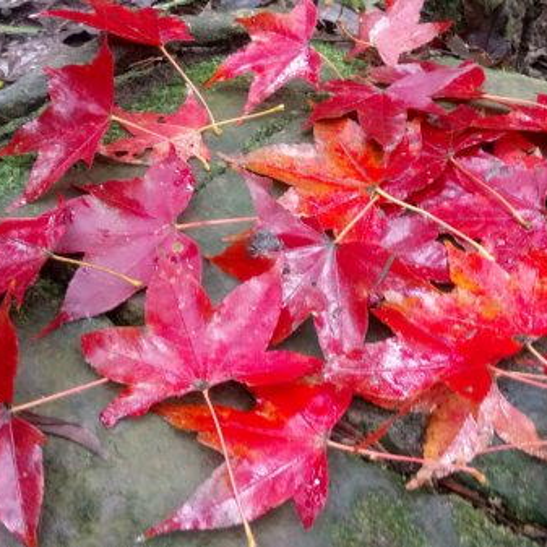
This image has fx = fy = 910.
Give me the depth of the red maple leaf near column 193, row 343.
It's 31.4 centimeters away.
